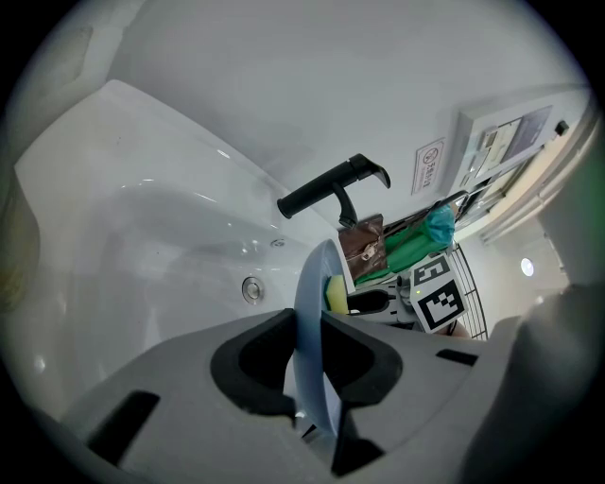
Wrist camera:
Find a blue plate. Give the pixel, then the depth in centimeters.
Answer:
(313,307), 9 cm
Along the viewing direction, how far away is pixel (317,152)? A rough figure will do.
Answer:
28 cm
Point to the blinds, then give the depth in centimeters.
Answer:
Not visible
